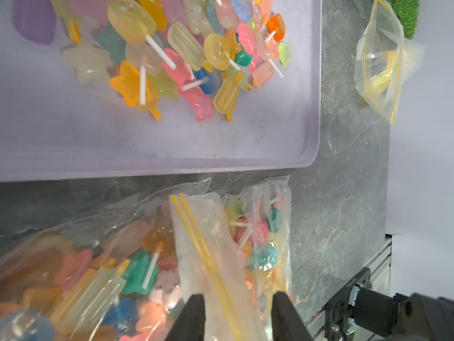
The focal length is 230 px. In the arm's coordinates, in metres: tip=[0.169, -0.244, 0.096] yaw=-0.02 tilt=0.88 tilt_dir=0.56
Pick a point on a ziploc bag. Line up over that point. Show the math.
Ziploc bag: pixel (69, 310)
Where the gripper would land: (175, 272)
Gap right in the picture ≈ -0.047 m
Gap up in the picture ≈ -0.007 m
Picture right, in the arm's axes = (cos(yaw), sin(yaw)) = (cos(-0.02), sin(-0.02)) = (1.000, -0.020)
Picture up, in the arm's axes = (-sin(yaw), cos(yaw)) = (0.020, 1.000)
Move = gap right · picture right + gap up · picture up = -0.047 · (1.000, -0.020) + (-0.007) · (0.020, 1.000) = (-0.047, -0.006) m
Target = tip + move = (0.169, -0.244) + (-0.047, -0.006) = (0.122, -0.250) m
Distance to move = √((-0.047)² + (-0.006)²) = 0.047 m
Lined up to begin with (within 0.02 m)? 0.047 ≥ 0.02, so no
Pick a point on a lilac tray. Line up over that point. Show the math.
Lilac tray: pixel (7, 120)
Where the gripper would land: (175, 272)
Gap right in the picture ≈ -0.065 m
Gap up in the picture ≈ 0.075 m
Picture right, in the arm's axes = (cos(yaw), sin(yaw)) = (cos(-0.02), sin(-0.02)) = (1.000, -0.020)
Picture up, in the arm's axes = (-sin(yaw), cos(yaw)) = (0.020, 1.000)
Move = gap right · picture right + gap up · picture up = -0.065 · (1.000, -0.020) + 0.075 · (0.020, 1.000) = (-0.064, 0.076) m
Target = tip + move = (0.169, -0.244) + (-0.064, 0.076) = (0.105, -0.168) m
Distance to move = √((-0.064)² + 0.076²) = 0.099 m
Lined up to begin with (within 0.02 m)? 0.099 ≥ 0.02, so no
